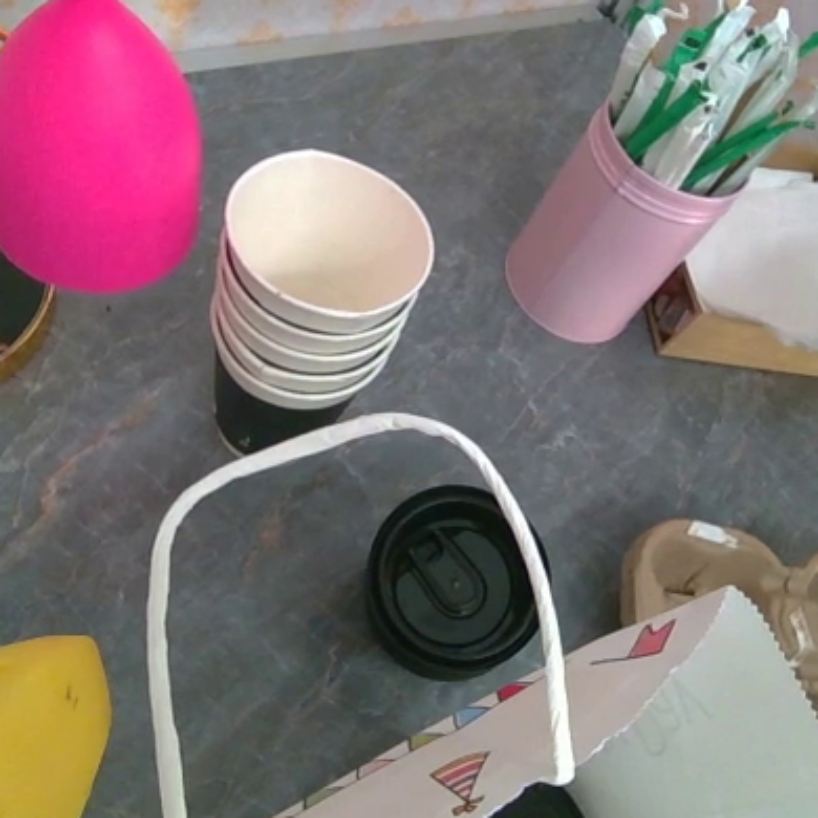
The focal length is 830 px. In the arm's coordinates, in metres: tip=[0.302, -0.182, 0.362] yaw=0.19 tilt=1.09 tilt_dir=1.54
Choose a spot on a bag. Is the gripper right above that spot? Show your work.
Bag: pixel (693, 756)
Spot straight below the gripper: (261, 809)
Gap right in the picture ≈ 0.123 m
Gap up in the picture ≈ 0.018 m
Picture right, in the arm's axes = (cos(yaw), sin(yaw)) = (cos(0.19), sin(0.19)) = (0.982, 0.189)
Picture up, in the arm's axes = (-sin(yaw), cos(yaw)) = (-0.189, 0.982)
Move = gap right × picture right + gap up × picture up = 0.123 × (0.982, 0.189) + 0.018 × (-0.189, 0.982) = (0.117, 0.041) m
New position = tip + move = (0.302, -0.182) + (0.117, 0.041) = (0.419, -0.141) m
Length of the move = √(0.117² + 0.041²) = 0.124 m
Lined up (within 0.02 m)? 0.124 ≥ 0.02, so no
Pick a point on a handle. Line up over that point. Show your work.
Handle: pixel (361, 428)
Spot straight below the gripper: (261, 809)
Gap right in the picture ≈ 0.002 m
Gap up in the picture ≈ 0.073 m
Picture right, in the arm's axes = (cos(yaw), sin(yaw)) = (cos(0.19), sin(0.19)) = (0.982, 0.189)
Picture up, in the arm's axes = (-sin(yaw), cos(yaw)) = (-0.189, 0.982)
Move = gap right × picture right + gap up × picture up = 0.002 × (0.982, 0.189) + 0.073 × (-0.189, 0.982) = (-0.012, 0.072) m
New position = tip + move = (0.302, -0.182) + (-0.012, 0.072) = (0.290, -0.110) m
Length of the move = √((-0.012)² + 0.072²) = 0.073 m
Lined up before moving (within 0.02 m)? 0.073 ≥ 0.02, so no
